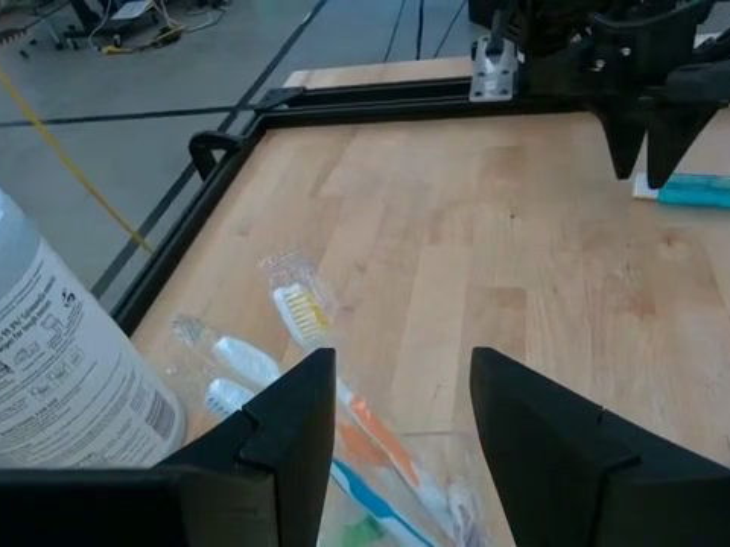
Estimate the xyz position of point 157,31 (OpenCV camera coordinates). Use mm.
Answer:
(-1714, -2001, 4021)

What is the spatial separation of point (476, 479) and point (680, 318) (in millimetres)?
194

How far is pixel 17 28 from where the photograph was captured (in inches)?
172.54

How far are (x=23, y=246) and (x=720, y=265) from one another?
46.9 centimetres

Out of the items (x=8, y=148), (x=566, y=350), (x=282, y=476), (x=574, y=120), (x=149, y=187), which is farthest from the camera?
(x=8, y=148)

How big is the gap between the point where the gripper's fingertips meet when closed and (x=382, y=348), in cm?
28.3

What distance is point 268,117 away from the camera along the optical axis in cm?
67.4

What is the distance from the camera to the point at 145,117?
290.5 cm

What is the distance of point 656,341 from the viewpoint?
35.1 centimetres

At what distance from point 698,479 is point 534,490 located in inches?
1.39

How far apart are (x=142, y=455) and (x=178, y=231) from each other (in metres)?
0.268

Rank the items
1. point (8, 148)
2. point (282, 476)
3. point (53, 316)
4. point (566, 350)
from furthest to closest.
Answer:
point (8, 148)
point (566, 350)
point (53, 316)
point (282, 476)

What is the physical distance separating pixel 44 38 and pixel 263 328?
5.400 metres

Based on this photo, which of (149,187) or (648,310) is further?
(149,187)

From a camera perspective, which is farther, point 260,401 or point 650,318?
point 650,318

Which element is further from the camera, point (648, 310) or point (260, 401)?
point (648, 310)

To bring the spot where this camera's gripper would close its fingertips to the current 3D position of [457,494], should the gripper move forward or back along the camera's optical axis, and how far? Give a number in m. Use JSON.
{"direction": "forward", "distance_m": 0.192}

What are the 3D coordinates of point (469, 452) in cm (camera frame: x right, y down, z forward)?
(6.7, 11.6, 31.9)

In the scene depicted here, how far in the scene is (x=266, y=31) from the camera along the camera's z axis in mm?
3570

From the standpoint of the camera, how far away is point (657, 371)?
0.335 meters

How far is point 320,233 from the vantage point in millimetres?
504

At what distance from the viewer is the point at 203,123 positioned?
270.5cm

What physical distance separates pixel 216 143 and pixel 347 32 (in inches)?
118.39

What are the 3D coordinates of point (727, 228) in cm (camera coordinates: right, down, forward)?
(30.1, -3.7, 41.2)

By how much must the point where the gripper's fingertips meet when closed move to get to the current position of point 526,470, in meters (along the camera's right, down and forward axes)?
(0.018, 0.012, -0.030)

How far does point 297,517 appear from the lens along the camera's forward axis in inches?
2.77

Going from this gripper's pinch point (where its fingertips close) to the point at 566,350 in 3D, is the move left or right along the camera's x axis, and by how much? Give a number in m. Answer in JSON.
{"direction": "right", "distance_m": 0.138}
